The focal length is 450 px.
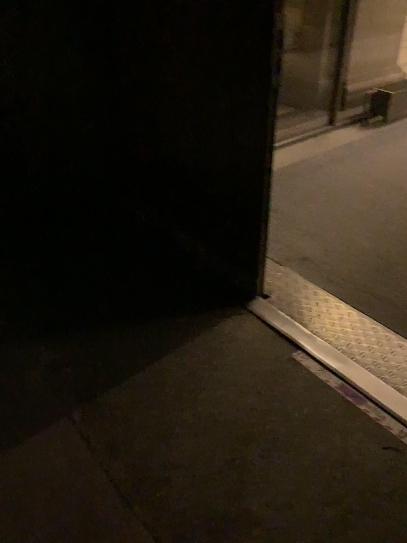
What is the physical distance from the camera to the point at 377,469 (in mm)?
1321

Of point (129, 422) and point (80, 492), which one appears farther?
point (129, 422)

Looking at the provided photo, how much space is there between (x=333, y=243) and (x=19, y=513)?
6.15 ft

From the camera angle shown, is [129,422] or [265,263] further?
[265,263]

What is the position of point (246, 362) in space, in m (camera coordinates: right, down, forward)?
(0.16, 0.36, 1.68)

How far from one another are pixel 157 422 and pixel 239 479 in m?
0.33

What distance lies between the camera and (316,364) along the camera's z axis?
165 centimetres

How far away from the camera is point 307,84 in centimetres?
444

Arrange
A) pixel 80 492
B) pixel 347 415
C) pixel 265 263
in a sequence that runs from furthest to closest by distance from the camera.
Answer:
pixel 265 263 → pixel 347 415 → pixel 80 492

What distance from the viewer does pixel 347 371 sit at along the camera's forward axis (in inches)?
63.7

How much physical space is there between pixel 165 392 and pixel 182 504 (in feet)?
1.29

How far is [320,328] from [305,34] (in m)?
3.50

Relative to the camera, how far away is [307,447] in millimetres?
1383

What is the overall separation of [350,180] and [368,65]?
7.65 feet

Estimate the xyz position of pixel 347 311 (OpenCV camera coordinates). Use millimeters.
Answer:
(631, 201, 1957)

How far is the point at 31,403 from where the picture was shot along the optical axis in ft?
5.13

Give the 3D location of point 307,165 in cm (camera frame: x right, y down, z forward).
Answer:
(77, -73, 329)

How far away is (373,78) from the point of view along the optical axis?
478cm

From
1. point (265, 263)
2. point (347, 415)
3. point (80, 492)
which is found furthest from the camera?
point (265, 263)

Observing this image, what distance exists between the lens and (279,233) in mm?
2527

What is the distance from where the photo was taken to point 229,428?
4.76ft

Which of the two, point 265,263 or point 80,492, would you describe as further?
point 265,263

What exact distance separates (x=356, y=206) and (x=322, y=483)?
188 centimetres
